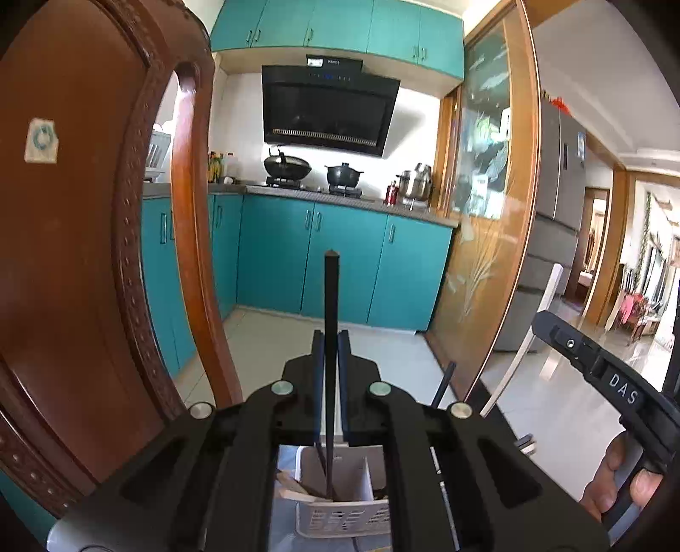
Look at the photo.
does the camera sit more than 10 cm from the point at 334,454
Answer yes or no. yes
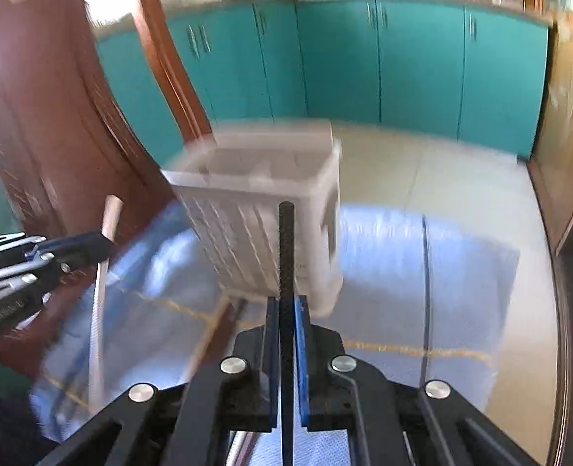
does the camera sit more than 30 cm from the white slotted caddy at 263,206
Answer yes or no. no
